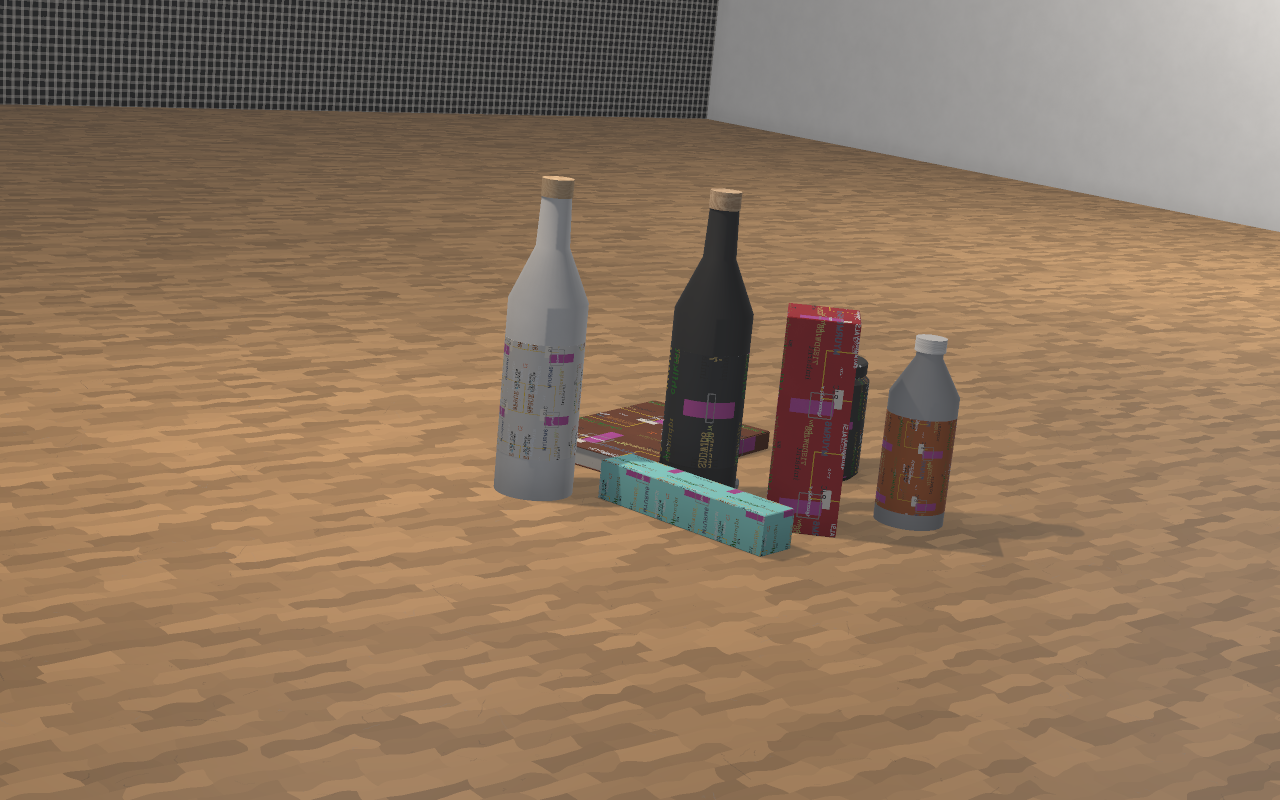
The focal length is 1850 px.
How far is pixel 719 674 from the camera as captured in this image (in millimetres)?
1368

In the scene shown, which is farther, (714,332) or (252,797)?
(714,332)

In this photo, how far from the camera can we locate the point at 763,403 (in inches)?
87.16

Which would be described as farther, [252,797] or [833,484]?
[833,484]

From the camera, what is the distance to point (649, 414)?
2.03 metres

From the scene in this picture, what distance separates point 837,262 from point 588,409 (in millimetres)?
1304

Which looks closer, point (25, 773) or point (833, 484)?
point (25, 773)

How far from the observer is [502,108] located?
5.44 meters

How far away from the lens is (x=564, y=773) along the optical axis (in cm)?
118.2

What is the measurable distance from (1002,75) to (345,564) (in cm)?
381.7

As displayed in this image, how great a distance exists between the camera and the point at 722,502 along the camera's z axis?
1.67 metres

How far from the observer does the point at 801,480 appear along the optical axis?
5.610 feet

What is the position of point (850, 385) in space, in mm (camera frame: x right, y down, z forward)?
(192, -13, 1685)

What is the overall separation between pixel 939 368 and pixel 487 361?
72.3 cm

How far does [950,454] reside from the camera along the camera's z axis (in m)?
1.76

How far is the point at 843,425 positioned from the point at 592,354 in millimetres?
743

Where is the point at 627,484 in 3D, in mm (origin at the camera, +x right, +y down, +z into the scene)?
(-12, 80, 1745)

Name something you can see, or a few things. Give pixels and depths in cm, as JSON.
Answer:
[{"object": "box", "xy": [697, 504], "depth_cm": 168.8}]
